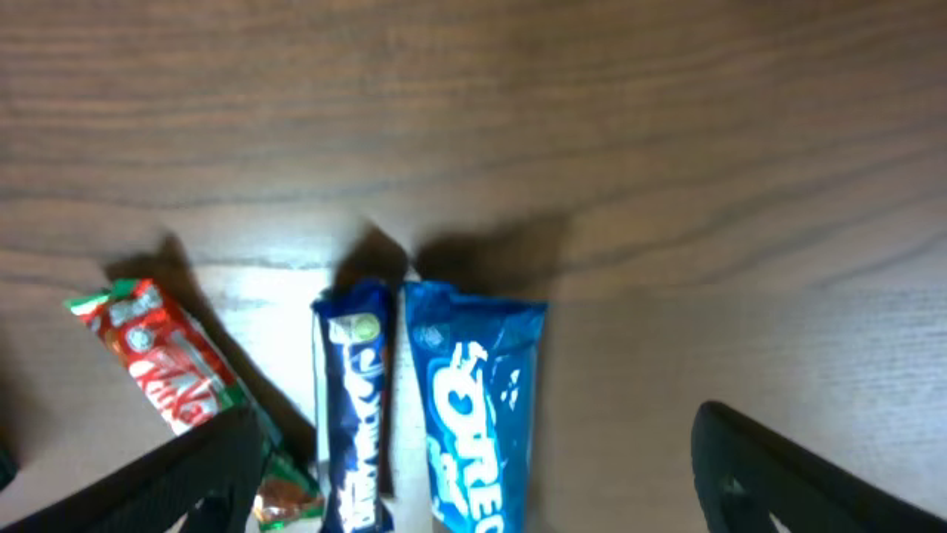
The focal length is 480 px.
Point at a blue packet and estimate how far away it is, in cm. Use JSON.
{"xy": [352, 313], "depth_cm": 18.8}
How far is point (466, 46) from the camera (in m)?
0.169
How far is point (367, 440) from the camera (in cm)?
20.4
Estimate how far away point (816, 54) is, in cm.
16.8
